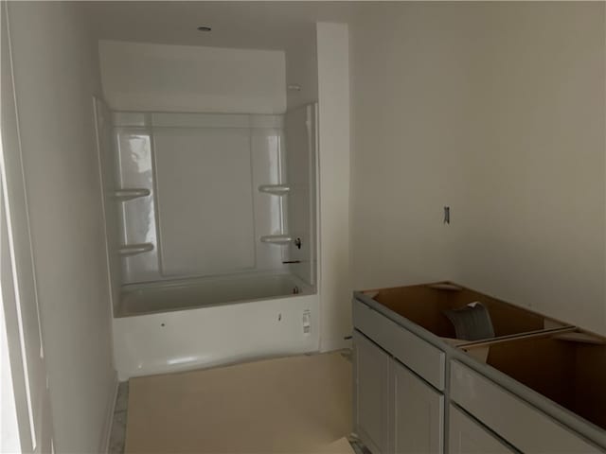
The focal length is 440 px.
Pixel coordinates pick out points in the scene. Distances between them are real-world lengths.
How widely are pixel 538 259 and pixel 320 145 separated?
184cm

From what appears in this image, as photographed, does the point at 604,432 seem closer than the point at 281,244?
Yes

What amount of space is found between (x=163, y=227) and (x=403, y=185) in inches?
86.3

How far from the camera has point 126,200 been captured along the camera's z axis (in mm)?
3730

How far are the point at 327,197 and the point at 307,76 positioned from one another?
967mm

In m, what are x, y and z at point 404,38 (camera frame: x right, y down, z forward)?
(0.60, -1.11, 2.60)

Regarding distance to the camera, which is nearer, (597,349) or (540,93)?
(597,349)

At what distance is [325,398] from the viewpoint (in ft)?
9.05

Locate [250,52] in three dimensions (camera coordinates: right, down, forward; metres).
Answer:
(-0.46, -1.52, 3.87)

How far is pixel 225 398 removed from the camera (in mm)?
2799

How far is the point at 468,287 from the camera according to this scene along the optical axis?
2.25 metres

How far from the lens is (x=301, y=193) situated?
3.70m

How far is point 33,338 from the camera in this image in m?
1.05

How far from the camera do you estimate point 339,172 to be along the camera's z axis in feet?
10.9

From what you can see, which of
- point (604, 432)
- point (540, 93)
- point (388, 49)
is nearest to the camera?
point (604, 432)

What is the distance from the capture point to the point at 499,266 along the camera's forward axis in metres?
2.03

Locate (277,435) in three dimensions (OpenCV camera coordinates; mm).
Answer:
(-135, 1127, 2393)

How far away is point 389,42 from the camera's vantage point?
108 inches

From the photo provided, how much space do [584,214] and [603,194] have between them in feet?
0.34

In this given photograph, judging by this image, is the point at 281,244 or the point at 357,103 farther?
the point at 281,244

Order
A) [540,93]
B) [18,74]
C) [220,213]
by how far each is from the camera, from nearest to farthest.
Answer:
[18,74] < [540,93] < [220,213]

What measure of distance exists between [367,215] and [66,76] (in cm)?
200

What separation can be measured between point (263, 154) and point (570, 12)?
283 cm
